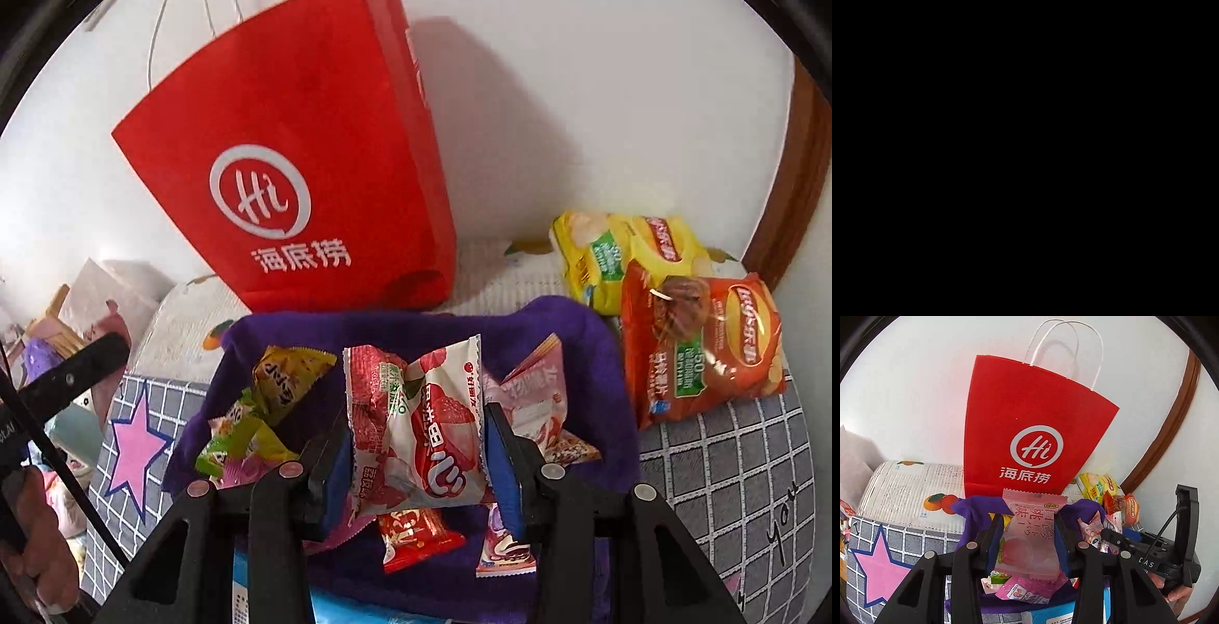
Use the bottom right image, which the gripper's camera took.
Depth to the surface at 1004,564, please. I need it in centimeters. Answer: 9.5
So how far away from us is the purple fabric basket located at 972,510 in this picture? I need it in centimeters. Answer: 24.5
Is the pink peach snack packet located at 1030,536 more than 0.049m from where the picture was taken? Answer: Yes
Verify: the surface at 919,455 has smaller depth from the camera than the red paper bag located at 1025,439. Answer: No
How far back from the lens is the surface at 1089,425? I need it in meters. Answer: 0.203
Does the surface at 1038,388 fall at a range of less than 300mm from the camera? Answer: Yes
